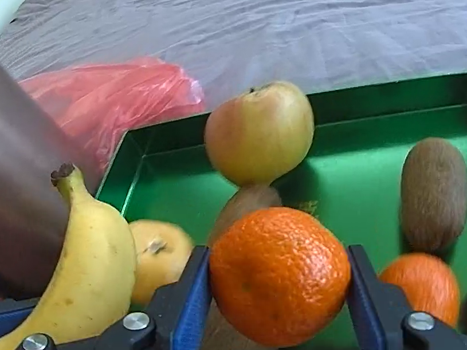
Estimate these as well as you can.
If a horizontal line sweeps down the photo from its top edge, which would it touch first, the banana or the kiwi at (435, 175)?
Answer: the kiwi
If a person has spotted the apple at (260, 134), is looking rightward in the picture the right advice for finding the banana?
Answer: no
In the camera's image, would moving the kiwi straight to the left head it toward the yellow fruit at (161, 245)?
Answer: yes
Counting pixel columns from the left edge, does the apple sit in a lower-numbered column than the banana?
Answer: no
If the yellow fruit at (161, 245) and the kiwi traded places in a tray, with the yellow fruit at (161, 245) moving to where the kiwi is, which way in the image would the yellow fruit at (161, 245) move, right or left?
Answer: right
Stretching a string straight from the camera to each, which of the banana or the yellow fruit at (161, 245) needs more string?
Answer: the yellow fruit
